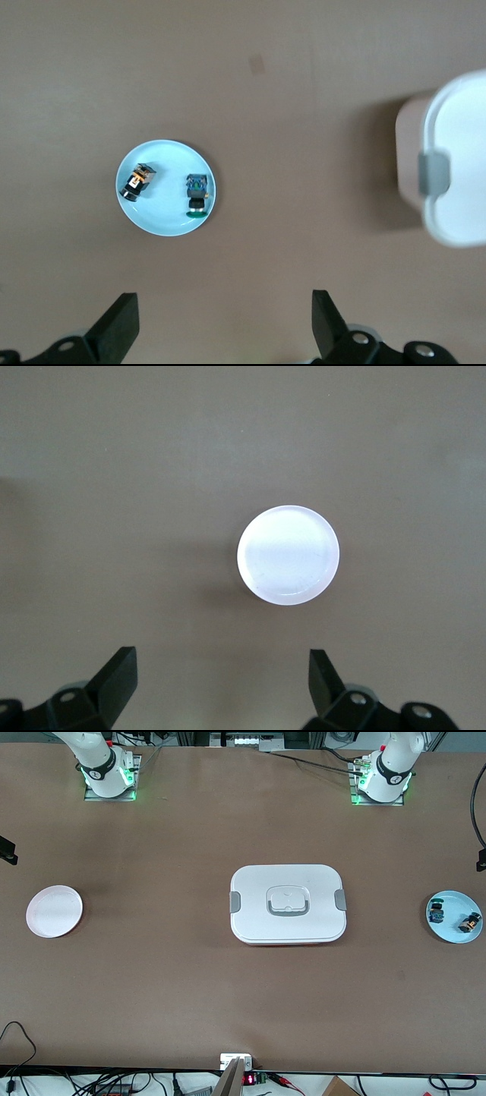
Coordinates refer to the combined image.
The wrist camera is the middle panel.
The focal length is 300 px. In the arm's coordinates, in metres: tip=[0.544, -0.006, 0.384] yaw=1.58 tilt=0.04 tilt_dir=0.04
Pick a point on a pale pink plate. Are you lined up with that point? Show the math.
Pale pink plate: pixel (289, 555)
Spot straight below the gripper: (236, 551)
Offset right in the image ≈ 0.096 m
Offset up in the image ≈ -0.010 m
Image right, in the arm's axes = (cos(yaw), sin(yaw)) = (cos(1.58), sin(1.58)) = (-0.009, 1.000)
Image up, in the arm's axes = (-sin(yaw), cos(yaw)) = (-1.000, -0.009)
Move = offset right · image right + offset up · image up = 0.096 · (-0.009, 1.000) + (-0.010) · (-1.000, -0.009) = (0.009, 0.096) m
Target = tip + move = (0.544, -0.006) + (0.009, 0.096) = (0.553, 0.090) m
Distance to move = √(0.009² + 0.096²) = 0.096 m
Lined up (within 0.02 m)? 0.096 ≥ 0.02, so no
